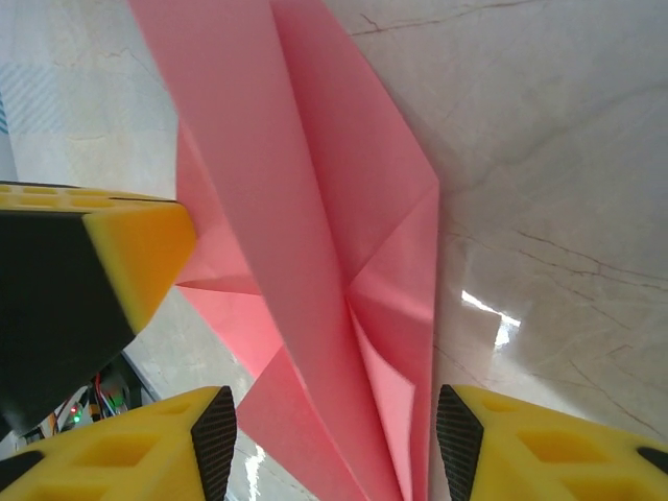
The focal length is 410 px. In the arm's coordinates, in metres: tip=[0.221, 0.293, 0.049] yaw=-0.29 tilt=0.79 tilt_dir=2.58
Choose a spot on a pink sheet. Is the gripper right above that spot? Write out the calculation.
Pink sheet: pixel (307, 185)
Where the gripper would land: (426, 346)
Offset right in the image ≈ -0.038 m
Offset up in the image ≈ 0.045 m
Image right, in the arm's axes = (cos(yaw), sin(yaw)) = (cos(-0.29), sin(-0.29)) = (0.958, -0.286)
Image up, in the arm's axes = (-sin(yaw), cos(yaw)) = (0.286, 0.958)
Move = offset right × image right + offset up × image up = -0.038 × (0.958, -0.286) + 0.045 × (0.286, 0.958) = (-0.024, 0.054) m
New position = tip + move = (0.221, 0.293) + (-0.024, 0.054) = (0.197, 0.347) m
Length of the move = √((-0.024)² + 0.054²) = 0.059 m
Lined up (within 0.02 m)? 0.059 ≥ 0.02, so no
